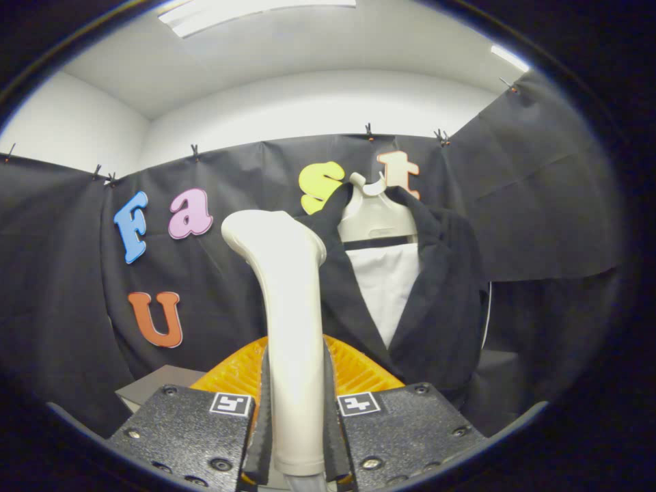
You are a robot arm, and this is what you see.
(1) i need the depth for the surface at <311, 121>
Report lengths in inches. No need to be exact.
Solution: 35 inches
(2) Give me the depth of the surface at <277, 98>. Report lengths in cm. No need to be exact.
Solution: 92 centimetres
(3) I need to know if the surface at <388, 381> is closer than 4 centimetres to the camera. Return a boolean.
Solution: false
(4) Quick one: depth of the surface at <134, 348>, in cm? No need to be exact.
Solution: 58 centimetres
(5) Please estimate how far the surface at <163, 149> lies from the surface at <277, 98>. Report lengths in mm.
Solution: 726 millimetres
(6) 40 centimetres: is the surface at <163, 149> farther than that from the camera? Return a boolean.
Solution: true
